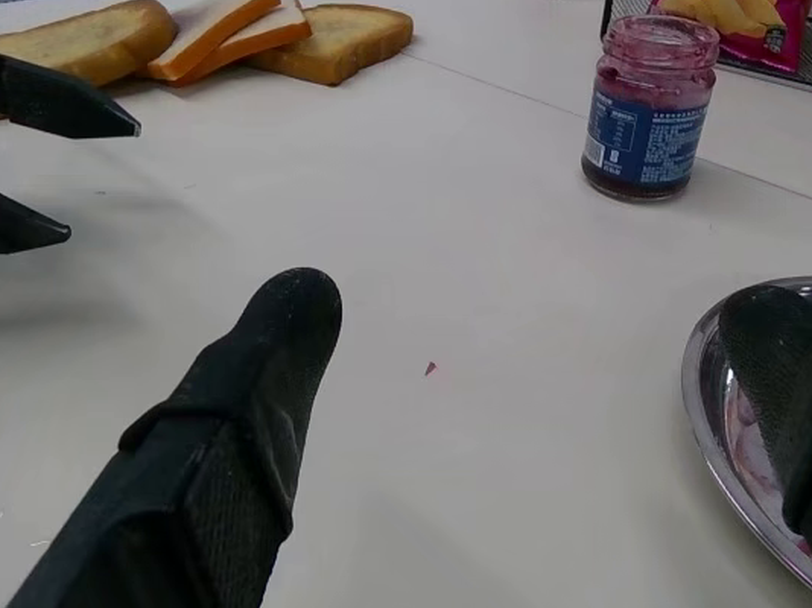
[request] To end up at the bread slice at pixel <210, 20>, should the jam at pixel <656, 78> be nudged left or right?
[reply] Left
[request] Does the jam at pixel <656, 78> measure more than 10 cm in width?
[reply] No
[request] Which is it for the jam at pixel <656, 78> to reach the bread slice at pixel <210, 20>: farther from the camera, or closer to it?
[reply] Farther
